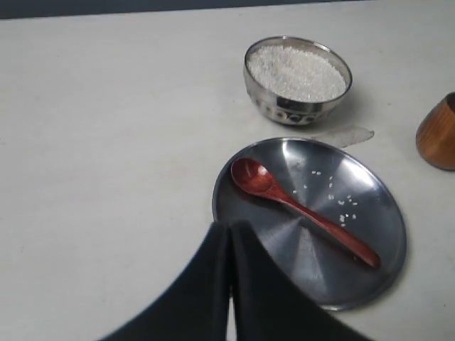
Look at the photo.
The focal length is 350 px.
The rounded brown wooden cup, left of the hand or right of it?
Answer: right
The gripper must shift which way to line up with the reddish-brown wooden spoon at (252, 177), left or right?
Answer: right
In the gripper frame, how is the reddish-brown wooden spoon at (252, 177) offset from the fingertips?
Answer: right 2.7 cm, down 9.1 cm, forward 26.2 cm
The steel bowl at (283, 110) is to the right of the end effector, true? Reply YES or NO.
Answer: YES
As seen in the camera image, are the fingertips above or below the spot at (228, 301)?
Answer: above
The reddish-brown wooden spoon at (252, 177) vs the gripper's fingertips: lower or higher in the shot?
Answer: higher
